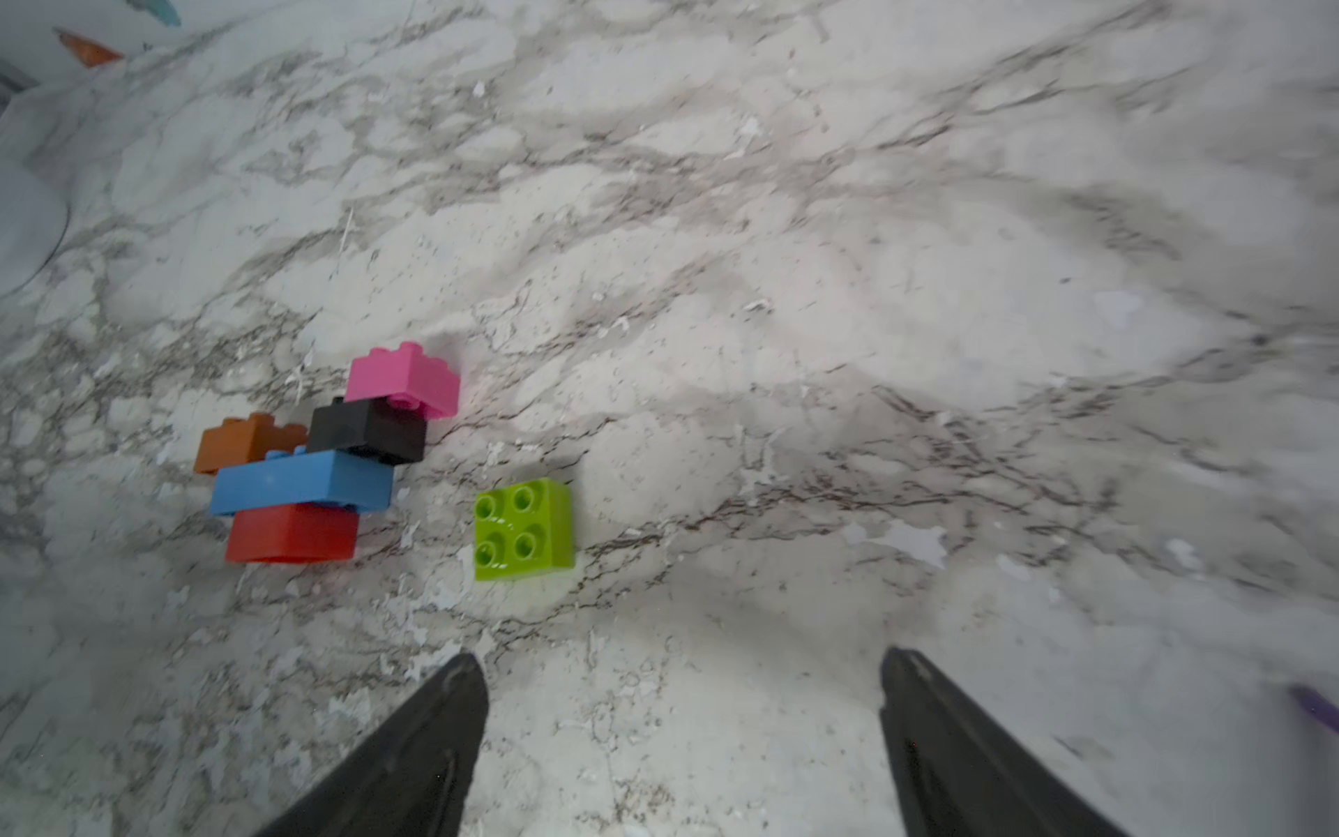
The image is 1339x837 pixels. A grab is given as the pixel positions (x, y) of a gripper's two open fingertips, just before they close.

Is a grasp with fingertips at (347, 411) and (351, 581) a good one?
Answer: Yes

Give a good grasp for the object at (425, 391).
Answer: [[310, 584], [318, 405]]

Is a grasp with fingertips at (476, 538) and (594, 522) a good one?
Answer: Yes

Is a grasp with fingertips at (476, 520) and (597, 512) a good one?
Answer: Yes

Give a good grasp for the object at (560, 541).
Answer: [[457, 603], [604, 463]]

